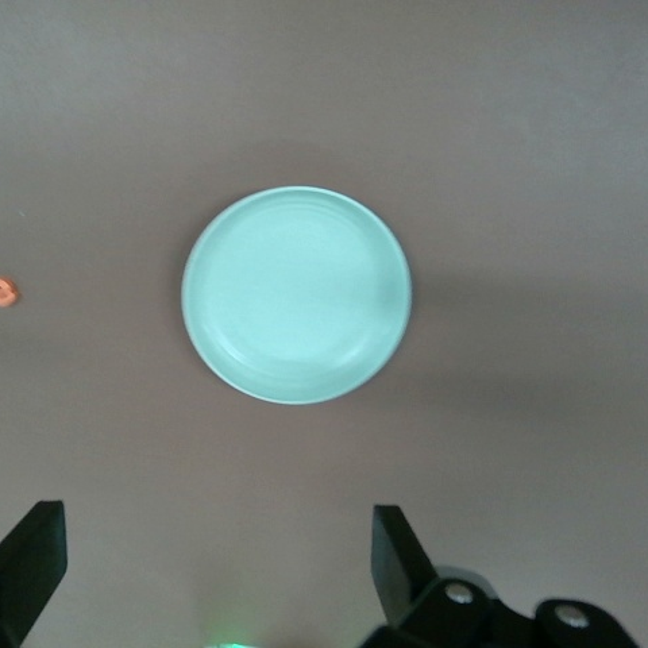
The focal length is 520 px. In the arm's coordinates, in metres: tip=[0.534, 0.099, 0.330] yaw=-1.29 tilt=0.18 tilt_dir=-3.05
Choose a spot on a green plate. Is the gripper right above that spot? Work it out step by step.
Green plate: pixel (299, 277)
Spot straight below the gripper: (254, 288)
Gap right in the picture ≈ 0.040 m
Gap up in the picture ≈ 0.009 m
Picture right, in the arm's axes = (cos(yaw), sin(yaw)) = (cos(-1.29), sin(-1.29)) = (0.277, -0.961)
Picture up, in the arm's axes = (-sin(yaw), cos(yaw)) = (0.961, 0.277)
Move = gap right · picture right + gap up · picture up = 0.040 · (0.277, -0.961) + 0.009 · (0.961, 0.277) = (0.020, -0.036) m
Goal = tip + move = (0.534, 0.099) + (0.020, -0.036) = (0.554, 0.063) m
Distance to move = √(0.020² + (-0.036)²) = 0.041 m
Lined up (within 0.02 m)? 0.041 ≥ 0.02, so no
